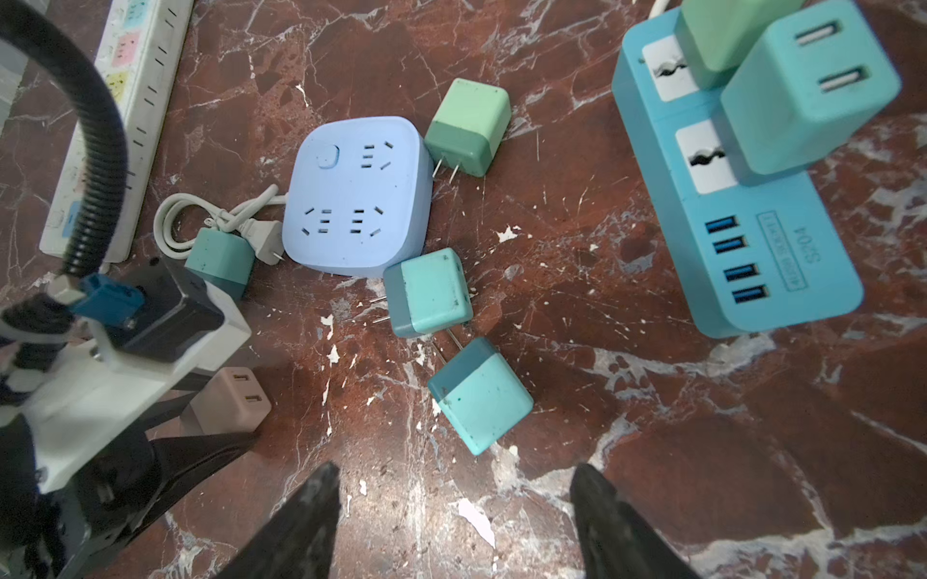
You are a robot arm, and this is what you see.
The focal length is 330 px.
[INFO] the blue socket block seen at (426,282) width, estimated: 1.9 in
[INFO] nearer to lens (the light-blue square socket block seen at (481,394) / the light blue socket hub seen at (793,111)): the light blue socket hub
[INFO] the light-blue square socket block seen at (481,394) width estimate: 1.7 in
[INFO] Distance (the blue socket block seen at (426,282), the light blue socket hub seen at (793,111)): 6.4 in
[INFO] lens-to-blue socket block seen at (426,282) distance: 7.5 in
